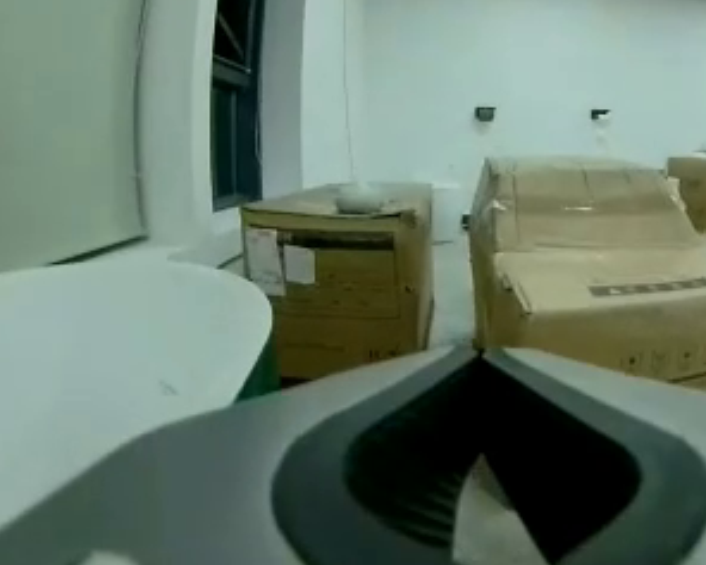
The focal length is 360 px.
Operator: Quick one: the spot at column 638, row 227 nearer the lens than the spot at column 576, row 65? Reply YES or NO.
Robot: YES
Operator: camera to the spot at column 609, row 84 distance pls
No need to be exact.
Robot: 2.3 meters
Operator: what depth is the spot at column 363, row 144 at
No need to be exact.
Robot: 2.8 meters
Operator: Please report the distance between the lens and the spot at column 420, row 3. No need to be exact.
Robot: 2.5 meters
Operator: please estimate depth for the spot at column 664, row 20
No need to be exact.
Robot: 1.9 meters
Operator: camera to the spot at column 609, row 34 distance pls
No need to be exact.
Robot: 2.1 meters
